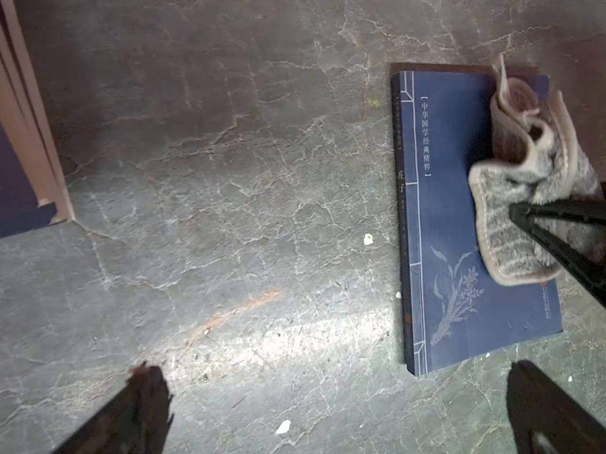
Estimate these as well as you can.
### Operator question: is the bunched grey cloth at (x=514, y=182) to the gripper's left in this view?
no

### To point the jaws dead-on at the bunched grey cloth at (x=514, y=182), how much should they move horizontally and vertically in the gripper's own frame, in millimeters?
right 117 millimeters, down 22 millimeters

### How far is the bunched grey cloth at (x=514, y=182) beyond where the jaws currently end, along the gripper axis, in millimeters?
149 millimeters

